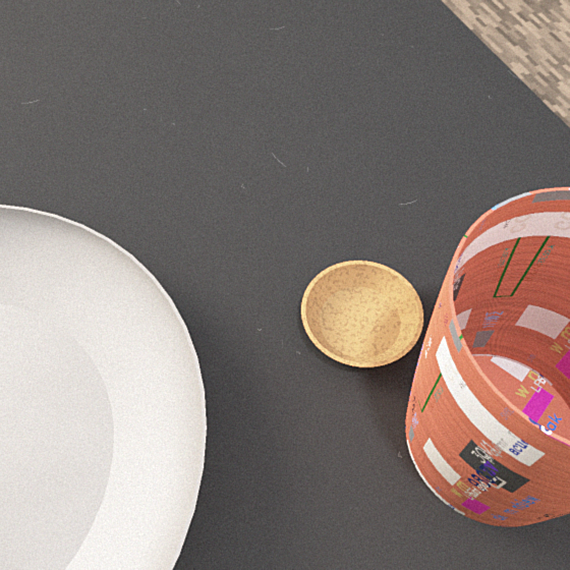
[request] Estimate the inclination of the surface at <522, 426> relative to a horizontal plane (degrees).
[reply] 89°
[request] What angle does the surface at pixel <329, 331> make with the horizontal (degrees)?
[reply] 1°
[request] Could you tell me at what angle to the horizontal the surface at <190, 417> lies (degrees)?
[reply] 40°
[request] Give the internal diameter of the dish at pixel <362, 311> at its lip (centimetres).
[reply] 6 cm
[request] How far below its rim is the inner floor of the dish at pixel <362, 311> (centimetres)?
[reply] 1 cm
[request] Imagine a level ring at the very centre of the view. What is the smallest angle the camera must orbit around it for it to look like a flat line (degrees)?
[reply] 58°
